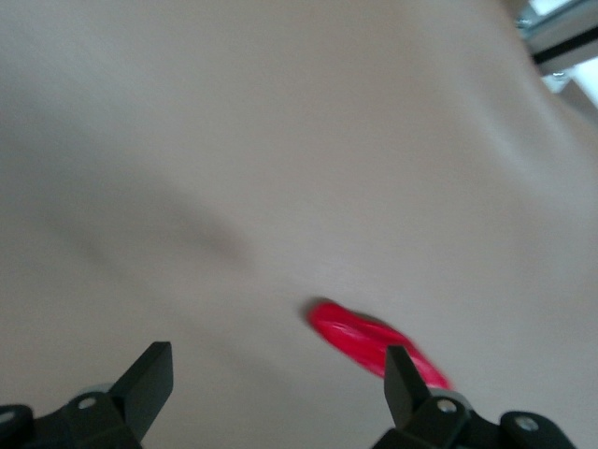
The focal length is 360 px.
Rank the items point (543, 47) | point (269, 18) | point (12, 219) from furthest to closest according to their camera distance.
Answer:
point (543, 47), point (269, 18), point (12, 219)

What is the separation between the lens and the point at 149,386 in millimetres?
128

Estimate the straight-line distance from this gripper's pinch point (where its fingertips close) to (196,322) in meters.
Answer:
0.12

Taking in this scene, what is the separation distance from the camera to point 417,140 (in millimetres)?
293

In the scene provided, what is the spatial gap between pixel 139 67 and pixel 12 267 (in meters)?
0.16

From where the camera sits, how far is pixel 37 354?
0.24m

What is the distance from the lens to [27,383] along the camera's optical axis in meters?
0.24

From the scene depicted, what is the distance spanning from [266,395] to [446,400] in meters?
0.20

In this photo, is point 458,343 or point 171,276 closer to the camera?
point 171,276

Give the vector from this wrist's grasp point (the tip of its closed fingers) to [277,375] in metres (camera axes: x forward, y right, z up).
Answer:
(0.118, -0.009, -0.053)

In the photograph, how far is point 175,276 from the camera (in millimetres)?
260

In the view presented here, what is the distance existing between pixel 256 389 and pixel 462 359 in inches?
7.17

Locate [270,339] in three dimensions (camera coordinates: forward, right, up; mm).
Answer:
(279, -24, -85)

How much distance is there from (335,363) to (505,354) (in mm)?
163

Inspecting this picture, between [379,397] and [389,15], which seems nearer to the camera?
[389,15]

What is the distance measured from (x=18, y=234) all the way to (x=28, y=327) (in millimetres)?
63

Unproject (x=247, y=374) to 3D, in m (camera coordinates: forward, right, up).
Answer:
(0.277, -0.042, -0.112)

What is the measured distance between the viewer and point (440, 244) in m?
0.30

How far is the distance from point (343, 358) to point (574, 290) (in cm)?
23.4

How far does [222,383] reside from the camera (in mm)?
273

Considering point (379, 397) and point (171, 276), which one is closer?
point (171, 276)

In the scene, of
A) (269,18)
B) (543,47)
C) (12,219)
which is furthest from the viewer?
(543,47)

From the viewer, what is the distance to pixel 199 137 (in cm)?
25.7

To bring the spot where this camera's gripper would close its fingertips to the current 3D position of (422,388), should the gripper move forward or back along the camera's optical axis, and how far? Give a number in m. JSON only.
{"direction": "back", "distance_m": 0.048}

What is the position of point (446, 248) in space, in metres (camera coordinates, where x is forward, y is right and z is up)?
(0.307, 0.122, -0.017)

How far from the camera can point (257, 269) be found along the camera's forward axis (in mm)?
273

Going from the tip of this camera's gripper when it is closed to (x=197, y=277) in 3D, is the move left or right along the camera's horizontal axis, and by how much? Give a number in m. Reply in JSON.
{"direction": "left", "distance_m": 0.066}
